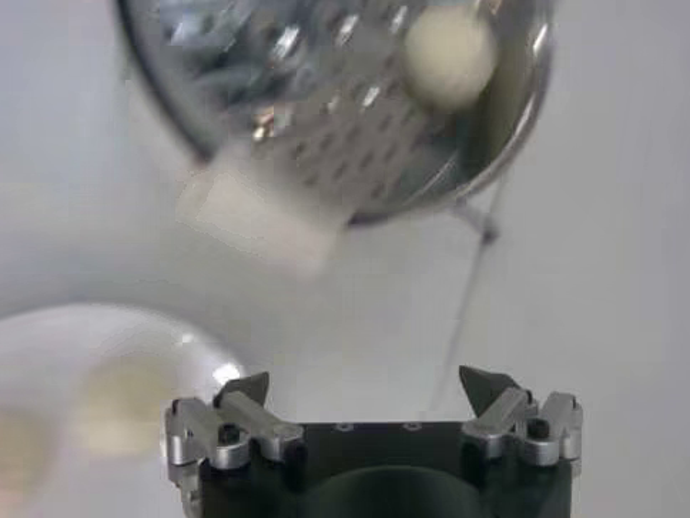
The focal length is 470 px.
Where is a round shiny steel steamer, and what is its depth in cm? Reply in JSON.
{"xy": [342, 100], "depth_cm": 34.4}
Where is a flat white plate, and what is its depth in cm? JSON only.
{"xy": [44, 387], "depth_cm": 36.8}
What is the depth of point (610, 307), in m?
0.661
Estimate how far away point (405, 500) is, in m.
0.127
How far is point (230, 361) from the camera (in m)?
0.422
